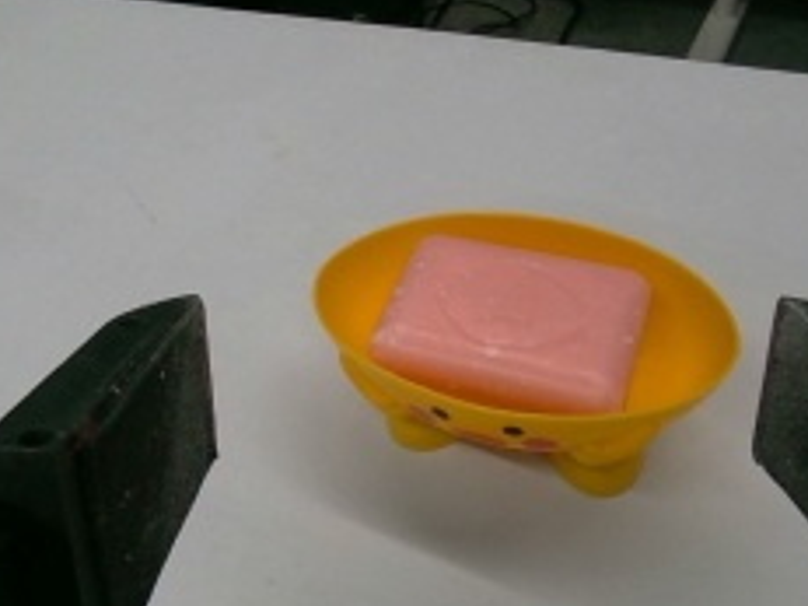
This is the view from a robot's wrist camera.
Q: What is the real-world size of the pink soap bar at [512, 324] at its longest?
A: 2.9 inches
Q: Depth estimate for the pink soap bar at [512, 324], please.
A: 8.8 inches
Q: distance from camera to the bowl at [589, 446]?
A: 8.3 inches
